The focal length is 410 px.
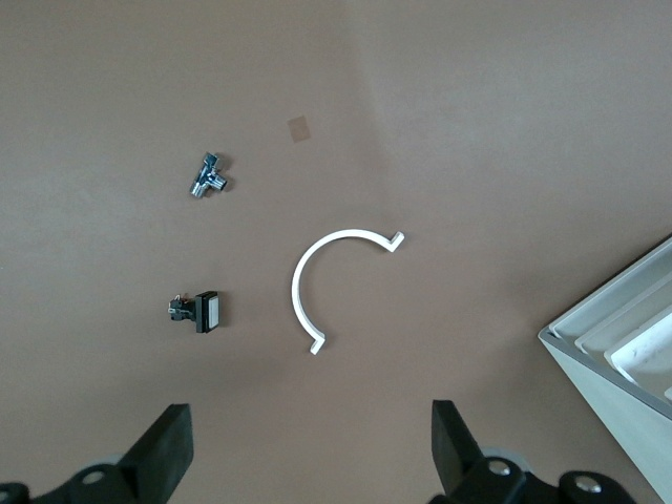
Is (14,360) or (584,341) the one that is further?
(14,360)

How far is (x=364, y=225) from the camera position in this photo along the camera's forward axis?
54.3 cm

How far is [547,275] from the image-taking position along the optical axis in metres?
0.555

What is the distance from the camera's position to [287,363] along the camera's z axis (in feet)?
1.849

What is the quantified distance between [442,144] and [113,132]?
42.9 cm

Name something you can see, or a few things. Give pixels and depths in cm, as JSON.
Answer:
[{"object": "cabinet", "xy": [630, 337], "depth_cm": 41.8}]

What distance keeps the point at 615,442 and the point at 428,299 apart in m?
0.349

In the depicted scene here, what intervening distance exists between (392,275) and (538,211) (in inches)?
8.44

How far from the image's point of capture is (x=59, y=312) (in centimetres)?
55.0

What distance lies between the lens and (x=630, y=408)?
403 millimetres

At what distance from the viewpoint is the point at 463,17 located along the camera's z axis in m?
0.516

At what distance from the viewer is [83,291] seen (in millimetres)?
548

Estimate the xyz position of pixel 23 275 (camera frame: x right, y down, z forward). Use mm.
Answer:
(-426, 26, 544)

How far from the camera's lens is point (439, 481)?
0.587 meters

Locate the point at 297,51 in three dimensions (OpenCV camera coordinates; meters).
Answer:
(-0.053, -0.261, 0.517)

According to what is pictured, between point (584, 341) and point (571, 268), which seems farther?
point (571, 268)

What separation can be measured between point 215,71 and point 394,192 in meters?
0.277
